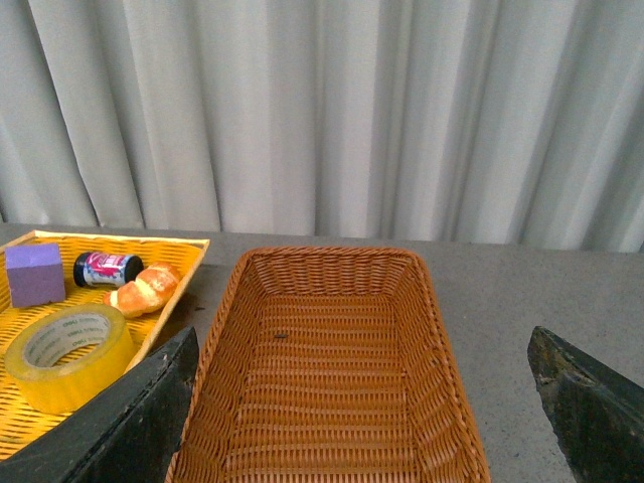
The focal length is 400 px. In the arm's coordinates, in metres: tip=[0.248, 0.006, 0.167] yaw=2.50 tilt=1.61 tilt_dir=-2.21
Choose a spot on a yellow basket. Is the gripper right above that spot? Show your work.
Yellow basket: pixel (23, 425)
Going straight down, the gripper lands: below the picture
Gap right in the picture ≈ -0.302 m
Gap up in the picture ≈ 0.180 m
Picture right, in the arm's axes = (cos(yaw), sin(yaw)) = (cos(2.50), sin(2.50)) = (-0.801, 0.598)
Picture up, in the arm's axes = (-sin(yaw), cos(yaw)) = (-0.598, -0.801)
Move = gap right × picture right + gap up × picture up = -0.302 × (-0.801, 0.598) + 0.180 × (-0.598, -0.801) = (0.134, -0.325) m
Target = tip + move = (0.248, 0.006) + (0.134, -0.325) = (0.382, -0.319) m
Length of the move = √(0.134² + (-0.325)²) = 0.352 m
Lined up (within 0.02 m)? 0.352 ≥ 0.02, so no
